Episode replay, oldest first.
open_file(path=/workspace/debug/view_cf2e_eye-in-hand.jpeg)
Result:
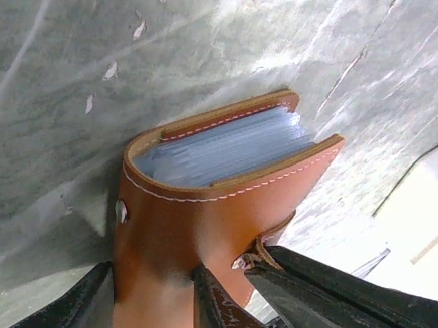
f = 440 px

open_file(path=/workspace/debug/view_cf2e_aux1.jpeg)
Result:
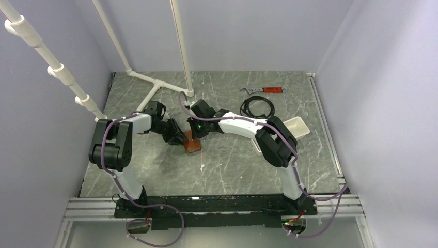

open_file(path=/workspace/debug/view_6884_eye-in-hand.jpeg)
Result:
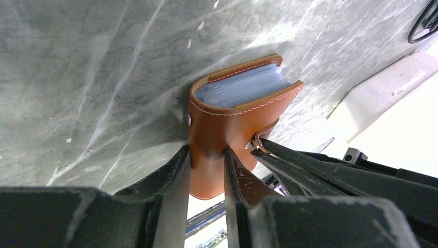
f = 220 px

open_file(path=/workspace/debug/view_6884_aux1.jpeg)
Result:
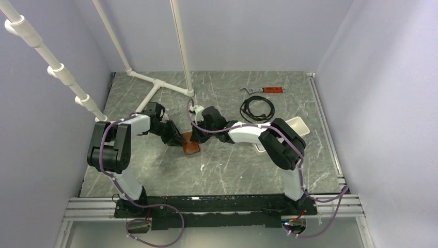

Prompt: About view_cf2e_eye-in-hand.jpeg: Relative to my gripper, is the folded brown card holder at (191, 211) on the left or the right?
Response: For the folded brown card holder at (191, 211), it's right.

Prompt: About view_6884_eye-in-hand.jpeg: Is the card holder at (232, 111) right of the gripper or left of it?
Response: Hmm, right.

